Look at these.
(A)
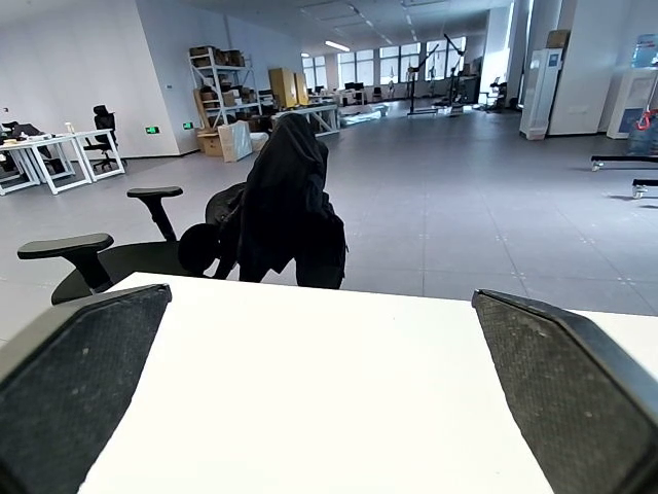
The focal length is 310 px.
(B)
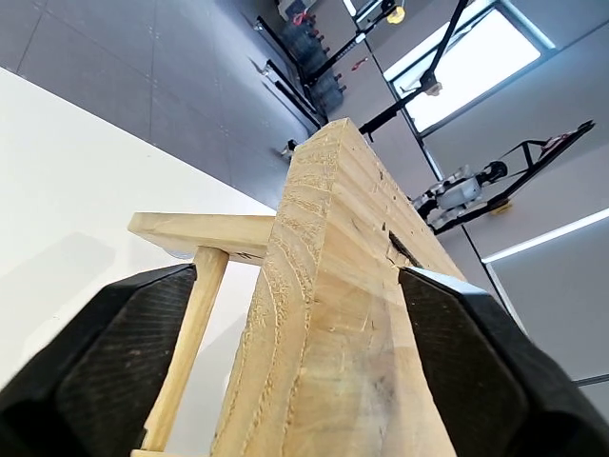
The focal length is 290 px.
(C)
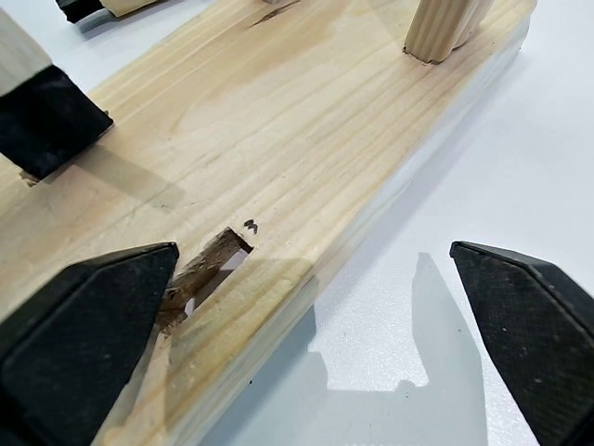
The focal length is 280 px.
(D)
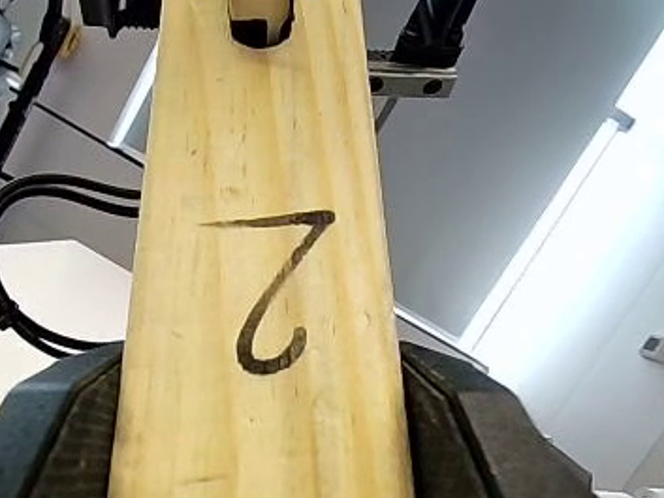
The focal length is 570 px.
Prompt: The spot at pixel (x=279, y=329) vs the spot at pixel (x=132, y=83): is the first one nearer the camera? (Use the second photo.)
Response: yes

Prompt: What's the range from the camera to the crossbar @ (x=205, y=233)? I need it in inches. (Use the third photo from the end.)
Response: 5.7

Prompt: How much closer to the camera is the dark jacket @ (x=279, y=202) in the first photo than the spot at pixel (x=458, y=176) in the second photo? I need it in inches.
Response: 34.0

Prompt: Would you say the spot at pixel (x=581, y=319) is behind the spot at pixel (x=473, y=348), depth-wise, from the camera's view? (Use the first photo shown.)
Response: no

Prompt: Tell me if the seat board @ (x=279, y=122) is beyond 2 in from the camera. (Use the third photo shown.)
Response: yes

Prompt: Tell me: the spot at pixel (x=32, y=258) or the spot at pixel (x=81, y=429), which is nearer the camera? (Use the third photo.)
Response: spot at pixel (x=81, y=429)

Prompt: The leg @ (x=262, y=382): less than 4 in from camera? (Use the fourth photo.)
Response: yes

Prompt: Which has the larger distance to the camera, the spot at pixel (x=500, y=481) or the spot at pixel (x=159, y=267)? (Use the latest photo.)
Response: spot at pixel (x=159, y=267)

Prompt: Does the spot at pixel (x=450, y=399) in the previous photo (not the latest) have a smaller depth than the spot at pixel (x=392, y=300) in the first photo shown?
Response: yes

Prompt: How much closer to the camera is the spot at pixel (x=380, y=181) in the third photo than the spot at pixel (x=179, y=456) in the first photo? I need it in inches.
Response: 5.8

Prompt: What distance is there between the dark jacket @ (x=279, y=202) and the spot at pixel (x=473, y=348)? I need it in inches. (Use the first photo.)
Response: 31.5

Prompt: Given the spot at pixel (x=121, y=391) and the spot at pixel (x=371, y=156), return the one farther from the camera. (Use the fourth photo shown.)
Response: spot at pixel (x=371, y=156)

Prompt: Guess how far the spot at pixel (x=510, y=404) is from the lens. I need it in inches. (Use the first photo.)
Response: 3.3

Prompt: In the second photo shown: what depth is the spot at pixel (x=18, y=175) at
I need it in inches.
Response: 9.9

